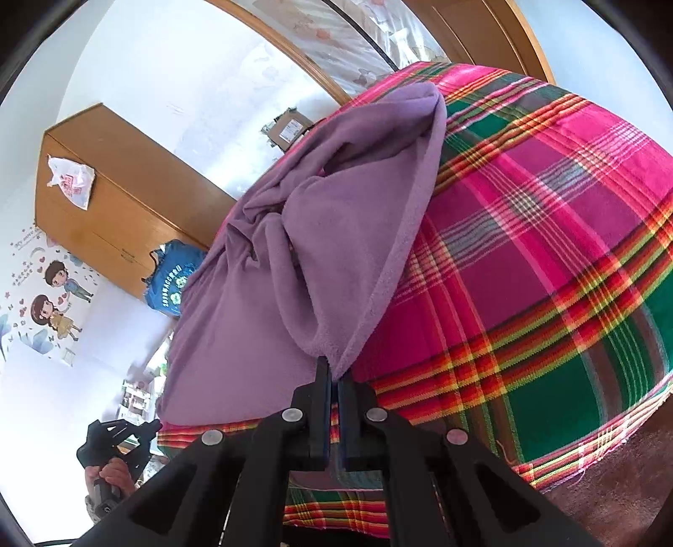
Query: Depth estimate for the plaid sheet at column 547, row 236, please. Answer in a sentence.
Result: From the viewpoint of this photo, the plaid sheet at column 547, row 236 is 108 millimetres away.
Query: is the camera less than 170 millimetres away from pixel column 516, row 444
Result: Yes
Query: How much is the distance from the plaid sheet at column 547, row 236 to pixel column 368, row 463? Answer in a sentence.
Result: The estimated distance from pixel column 368, row 463 to the plaid sheet at column 547, row 236 is 146 millimetres.
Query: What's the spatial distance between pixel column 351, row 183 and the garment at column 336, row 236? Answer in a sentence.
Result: The Euclidean distance from pixel column 351, row 183 to the garment at column 336, row 236 measures 54 millimetres.
